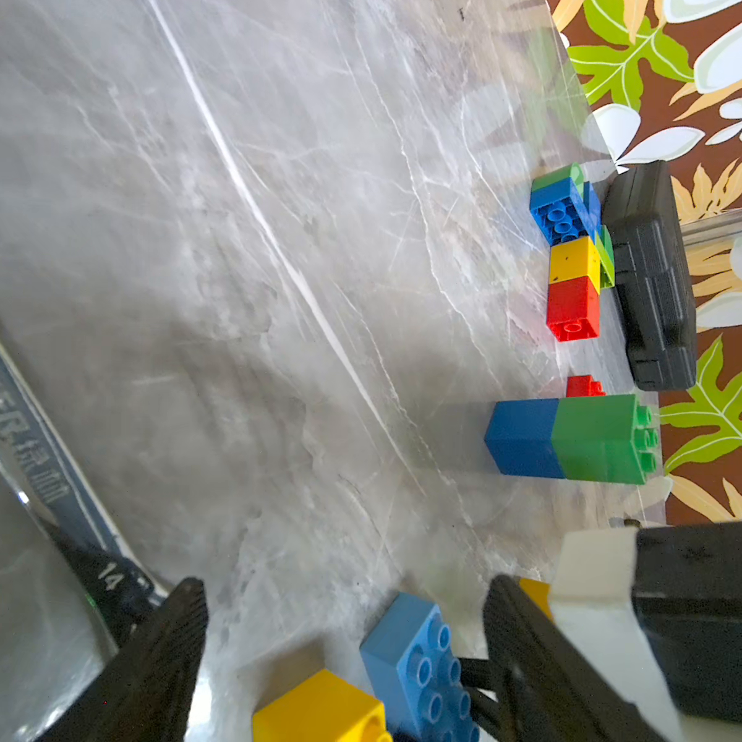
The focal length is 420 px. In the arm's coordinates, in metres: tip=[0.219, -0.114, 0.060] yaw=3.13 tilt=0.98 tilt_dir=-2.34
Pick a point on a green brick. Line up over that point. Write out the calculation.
Green brick: pixel (605, 436)
Going straight down, the gripper lands at: (227, 562)
Error right in the picture ≈ 0.173 m
Error up in the picture ≈ 0.038 m
Picture right, in the arm's axes = (cos(yaw), sin(yaw)) = (cos(3.13), sin(3.13)) = (-1.000, 0.012)
Picture up, in the arm's axes = (-sin(yaw), cos(yaw)) = (-0.012, -1.000)
Move = error right × picture right + error up × picture up = 0.173 × (-1.000, 0.012) + 0.038 × (-0.012, -1.000) = (-0.173, -0.036) m
Target = tip + move = (0.219, -0.114) + (-0.173, -0.036) = (0.046, -0.150) m
Length of the move = √((-0.173)² + (-0.036)²) = 0.177 m
Lined up to begin with (within 0.02 m)? 0.177 ≥ 0.02, so no
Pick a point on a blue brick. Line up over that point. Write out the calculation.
Blue brick: pixel (412, 666)
Going straight down, the gripper lands at: (227, 562)
Error right in the picture ≈ 0.066 m
Error up in the picture ≈ -0.042 m
Picture right, in the arm's axes = (cos(yaw), sin(yaw)) = (cos(3.13), sin(3.13)) = (-1.000, 0.012)
Picture up, in the arm's axes = (-sin(yaw), cos(yaw)) = (-0.012, -1.000)
Move = error right × picture right + error up × picture up = 0.066 × (-1.000, 0.012) + (-0.042) × (-0.012, -1.000) = (-0.065, 0.043) m
Target = tip + move = (0.219, -0.114) + (-0.065, 0.043) = (0.154, -0.071) m
Length of the move = √((-0.065)² + 0.043²) = 0.078 m
Lined up to begin with (within 0.02 m)? 0.078 ≥ 0.02, so no
